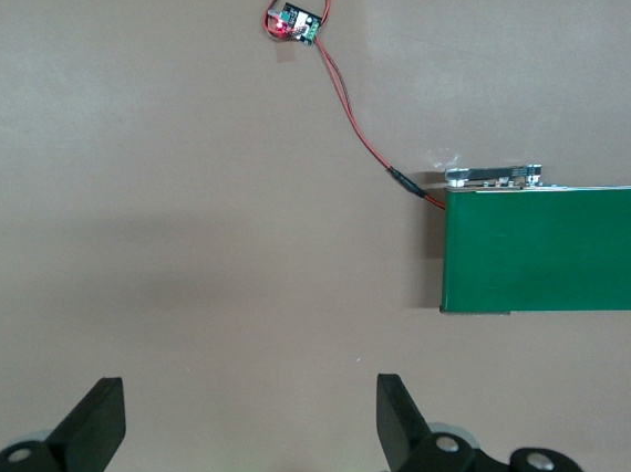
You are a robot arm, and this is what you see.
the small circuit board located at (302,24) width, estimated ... 0.034 m
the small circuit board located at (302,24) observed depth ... 0.524 m
